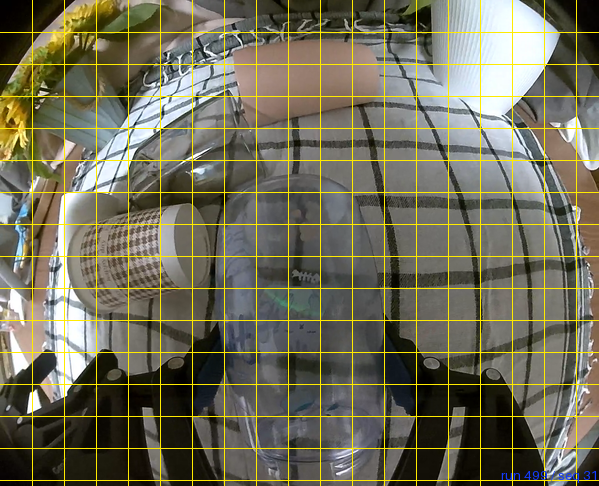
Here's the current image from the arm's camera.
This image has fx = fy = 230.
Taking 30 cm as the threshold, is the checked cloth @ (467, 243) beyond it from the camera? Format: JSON {"answer": false}
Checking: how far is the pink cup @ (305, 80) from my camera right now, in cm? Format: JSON {"answer_cm": 12.7}
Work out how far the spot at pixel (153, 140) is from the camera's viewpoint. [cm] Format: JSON {"answer_cm": 12.6}
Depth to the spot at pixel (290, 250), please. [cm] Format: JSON {"answer_cm": 7.3}
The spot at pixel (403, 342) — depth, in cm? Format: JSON {"answer_cm": 8.3}
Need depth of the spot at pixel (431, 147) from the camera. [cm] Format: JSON {"answer_cm": 14.7}
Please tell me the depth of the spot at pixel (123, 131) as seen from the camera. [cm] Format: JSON {"answer_cm": 23.7}
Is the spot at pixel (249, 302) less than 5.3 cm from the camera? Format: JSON {"answer": false}
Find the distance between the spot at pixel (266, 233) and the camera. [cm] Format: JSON {"answer_cm": 7.4}
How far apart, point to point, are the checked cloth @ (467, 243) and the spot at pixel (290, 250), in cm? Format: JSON {"answer_cm": 12.4}
